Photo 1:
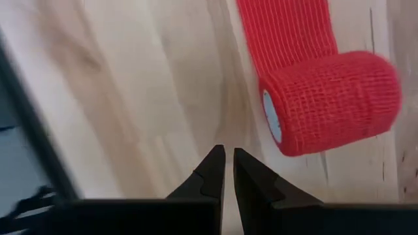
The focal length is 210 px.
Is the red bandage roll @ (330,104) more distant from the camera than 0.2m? No.
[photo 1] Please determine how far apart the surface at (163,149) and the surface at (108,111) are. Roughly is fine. About 0.05m.
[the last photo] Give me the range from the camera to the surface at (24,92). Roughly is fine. About 0.14m.
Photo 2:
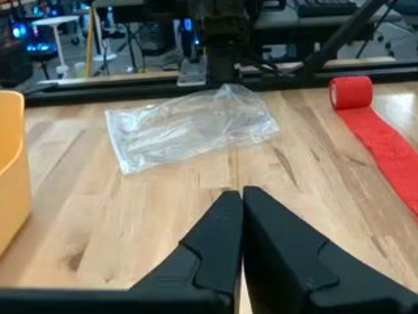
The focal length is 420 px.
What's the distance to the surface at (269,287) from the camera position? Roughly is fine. About 0.08m.
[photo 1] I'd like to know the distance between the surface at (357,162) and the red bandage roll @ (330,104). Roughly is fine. About 0.08m.
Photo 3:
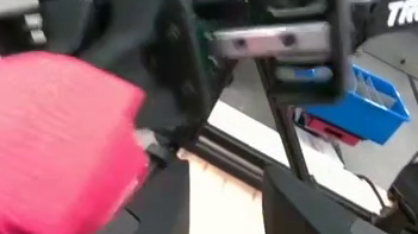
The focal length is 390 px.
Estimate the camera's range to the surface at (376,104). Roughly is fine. About 1.90m.
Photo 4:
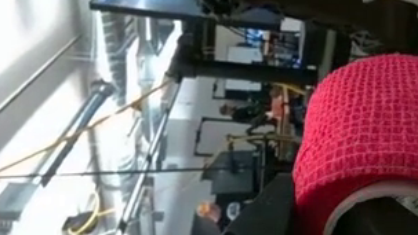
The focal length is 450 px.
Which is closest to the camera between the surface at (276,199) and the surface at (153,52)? The surface at (276,199).
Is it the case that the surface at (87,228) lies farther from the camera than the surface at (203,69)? Yes.
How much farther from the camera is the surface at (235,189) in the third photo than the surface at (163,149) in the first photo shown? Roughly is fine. 0.45m.
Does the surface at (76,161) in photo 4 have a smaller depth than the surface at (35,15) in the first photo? No.
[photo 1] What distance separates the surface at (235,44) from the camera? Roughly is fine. About 0.13m.
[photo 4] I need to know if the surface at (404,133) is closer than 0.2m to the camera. Yes.
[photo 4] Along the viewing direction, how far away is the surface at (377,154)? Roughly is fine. About 0.08m.
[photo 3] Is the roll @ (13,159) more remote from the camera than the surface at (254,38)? No.
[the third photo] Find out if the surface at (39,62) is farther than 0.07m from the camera Yes.
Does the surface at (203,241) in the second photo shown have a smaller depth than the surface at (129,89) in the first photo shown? Yes.
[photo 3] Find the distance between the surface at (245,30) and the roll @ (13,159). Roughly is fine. About 0.11m.
